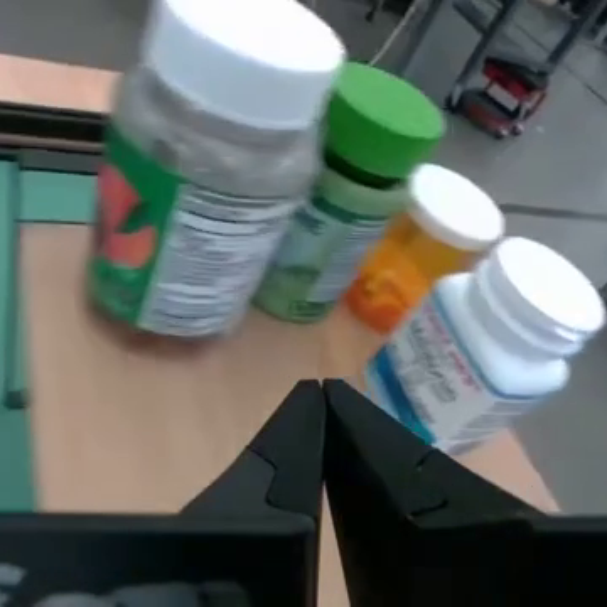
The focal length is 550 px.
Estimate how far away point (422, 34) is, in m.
2.855
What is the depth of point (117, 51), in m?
2.317
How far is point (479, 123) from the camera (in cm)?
322.0
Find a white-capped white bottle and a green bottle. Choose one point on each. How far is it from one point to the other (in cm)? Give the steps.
White-capped white bottle: pixel (467, 365), depth ≈ 17.3 cm
Green bottle: pixel (385, 120), depth ≈ 17.1 cm
Gap across the image ≈ 8.2 cm
Depth gap = 17.3 - 17.1 = 0.2 cm
Distance = √(gap across the image² + depth gap²) = √(8.2² + 0.2²) = 8.2 cm
